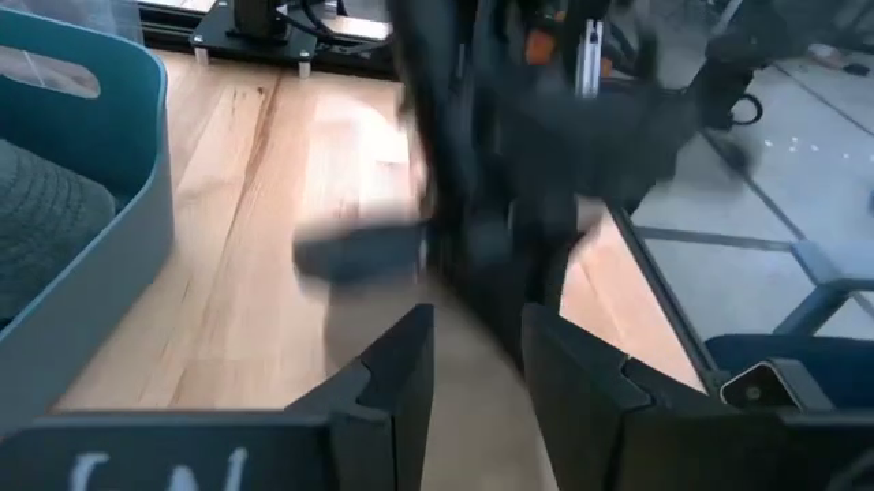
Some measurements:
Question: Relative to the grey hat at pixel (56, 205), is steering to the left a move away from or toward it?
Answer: toward

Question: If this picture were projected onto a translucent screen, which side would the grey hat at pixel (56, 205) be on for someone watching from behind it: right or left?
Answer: right

